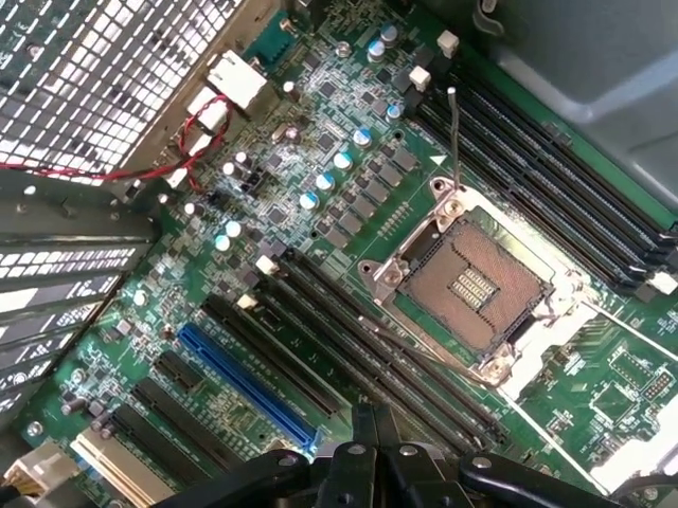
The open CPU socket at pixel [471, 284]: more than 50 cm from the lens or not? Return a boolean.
false

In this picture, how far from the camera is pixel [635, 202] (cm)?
20.4 cm

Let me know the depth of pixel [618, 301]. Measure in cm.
20.8 cm

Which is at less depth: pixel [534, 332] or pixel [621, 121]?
pixel [621, 121]

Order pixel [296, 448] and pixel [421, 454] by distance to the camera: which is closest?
pixel [421, 454]

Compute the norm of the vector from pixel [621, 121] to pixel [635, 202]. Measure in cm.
4.8 cm

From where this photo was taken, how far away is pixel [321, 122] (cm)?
21.7 cm

